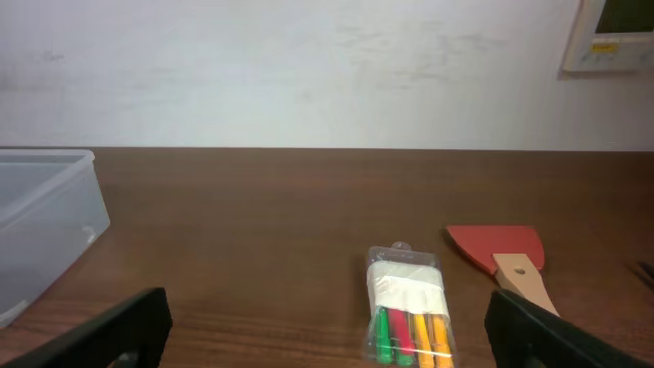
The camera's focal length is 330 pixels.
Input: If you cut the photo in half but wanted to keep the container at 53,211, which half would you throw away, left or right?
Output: Right
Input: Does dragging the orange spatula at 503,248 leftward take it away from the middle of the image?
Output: No
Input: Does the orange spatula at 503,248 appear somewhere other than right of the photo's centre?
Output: No
